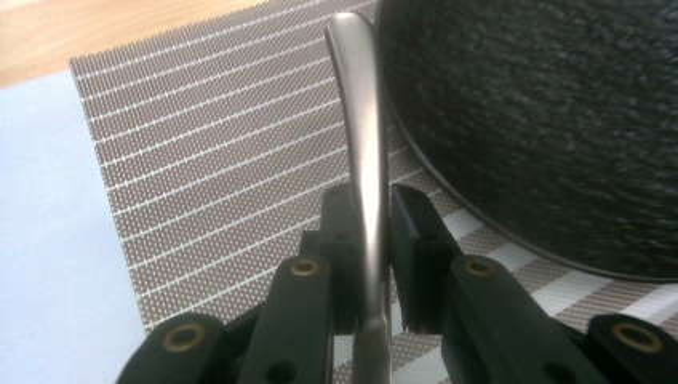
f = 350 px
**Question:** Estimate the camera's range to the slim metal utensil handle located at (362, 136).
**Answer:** around 9.5 centimeters

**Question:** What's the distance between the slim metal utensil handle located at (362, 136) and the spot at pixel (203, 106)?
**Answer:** around 10.9 centimeters

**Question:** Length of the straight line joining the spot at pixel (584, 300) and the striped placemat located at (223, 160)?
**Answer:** around 17.1 centimeters

